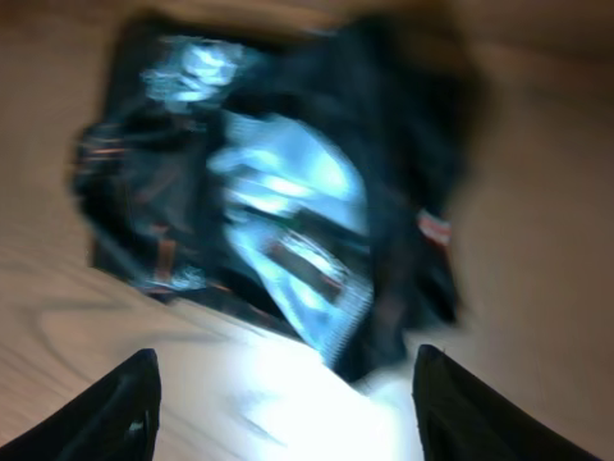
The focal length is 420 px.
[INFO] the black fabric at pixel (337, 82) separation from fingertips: 140 mm.
